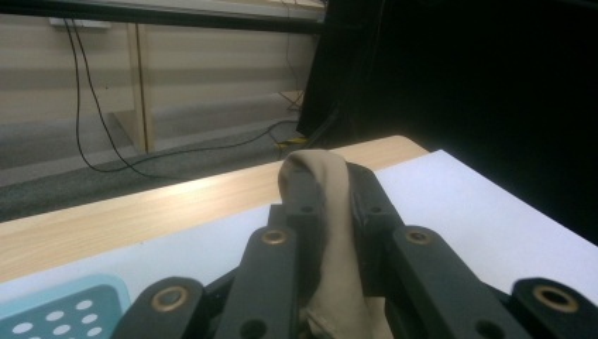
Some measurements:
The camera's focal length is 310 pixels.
- distance camera to the surface at 99,197 (m): 1.18
- distance camera to the surface at 350,69 (m): 1.47
- distance camera to the surface at 453,75 (m): 1.23
- distance camera to the surface at 322,123 (m): 1.64
- distance camera to the surface at 200,33 (m): 1.31
- distance camera to the surface at 154,201 (m): 0.39
- estimated depth of the surface at 184,321 (m): 0.05
